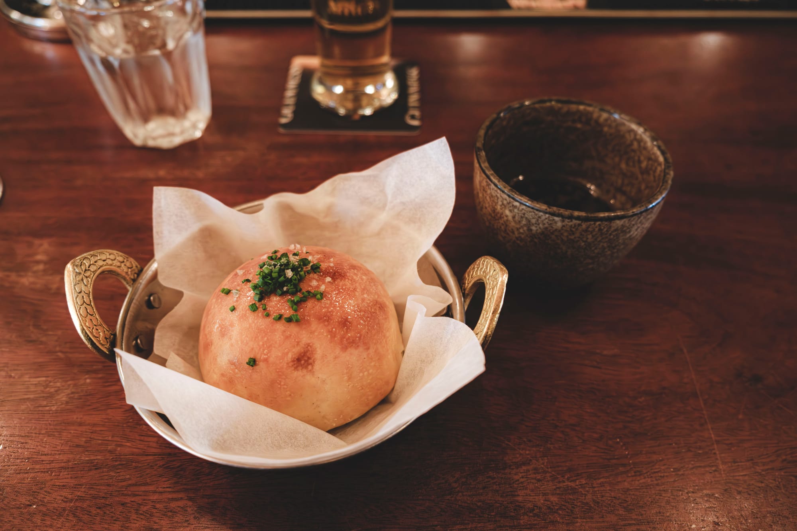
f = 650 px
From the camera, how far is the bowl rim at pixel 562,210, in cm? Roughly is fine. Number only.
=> 29
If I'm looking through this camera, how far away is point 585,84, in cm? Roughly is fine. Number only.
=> 51
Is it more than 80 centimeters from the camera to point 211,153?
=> nope
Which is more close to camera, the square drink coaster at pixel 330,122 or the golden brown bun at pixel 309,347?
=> golden brown bun
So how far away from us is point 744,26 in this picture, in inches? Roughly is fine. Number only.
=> 23
